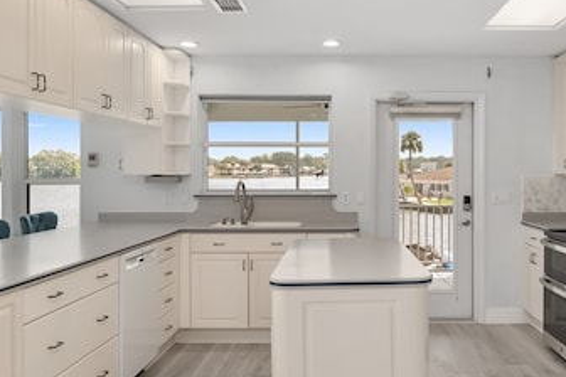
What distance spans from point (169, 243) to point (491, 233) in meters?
2.80

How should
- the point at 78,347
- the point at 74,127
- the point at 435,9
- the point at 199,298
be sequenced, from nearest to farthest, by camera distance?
the point at 78,347 → the point at 435,9 → the point at 199,298 → the point at 74,127

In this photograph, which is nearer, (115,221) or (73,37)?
(73,37)

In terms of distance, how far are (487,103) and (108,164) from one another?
349 cm

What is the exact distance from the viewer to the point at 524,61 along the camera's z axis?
4.90 m

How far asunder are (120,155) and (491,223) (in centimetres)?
342

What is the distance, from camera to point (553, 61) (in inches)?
191

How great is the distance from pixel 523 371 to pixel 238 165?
3.01 meters

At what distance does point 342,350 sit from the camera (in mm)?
2249

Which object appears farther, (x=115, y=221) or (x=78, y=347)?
(x=115, y=221)

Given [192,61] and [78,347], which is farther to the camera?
[192,61]

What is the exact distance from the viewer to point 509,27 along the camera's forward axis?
402 centimetres

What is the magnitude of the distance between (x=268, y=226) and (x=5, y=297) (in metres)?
2.54

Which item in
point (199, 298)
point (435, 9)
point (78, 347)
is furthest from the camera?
point (199, 298)

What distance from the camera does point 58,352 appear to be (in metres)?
2.78

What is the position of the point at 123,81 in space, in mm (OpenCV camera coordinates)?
(-1120, -770, 4169)

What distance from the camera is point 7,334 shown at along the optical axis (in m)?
2.40

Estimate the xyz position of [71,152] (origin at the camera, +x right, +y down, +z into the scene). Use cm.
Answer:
(-197, -35, 559)

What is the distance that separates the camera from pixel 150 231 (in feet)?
14.4

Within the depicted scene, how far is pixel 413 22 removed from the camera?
393 centimetres

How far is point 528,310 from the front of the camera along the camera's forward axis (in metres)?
4.74

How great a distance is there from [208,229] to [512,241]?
2.71 metres

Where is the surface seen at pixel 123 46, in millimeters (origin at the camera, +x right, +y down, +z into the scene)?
(-1123, -1026, 4175)
